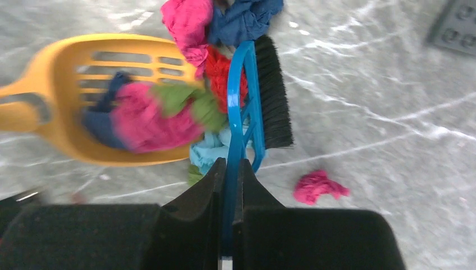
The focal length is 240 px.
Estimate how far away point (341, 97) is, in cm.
21.5
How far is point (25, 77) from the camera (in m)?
0.158
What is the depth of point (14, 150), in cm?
23.0
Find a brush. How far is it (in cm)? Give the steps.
Pixel: (272, 90)
Edge pixels: (266, 35), (280, 148)
Apparent span = sqrt((280 - 266)**2 + (148 - 35)**2) = 114 px
Physical span ~ 9.5 cm
Depth = focal length * physical span / apparent span = 240 * 9.5 / 114 = 20.0 cm
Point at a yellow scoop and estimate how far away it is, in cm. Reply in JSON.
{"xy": [62, 73], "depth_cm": 17.0}
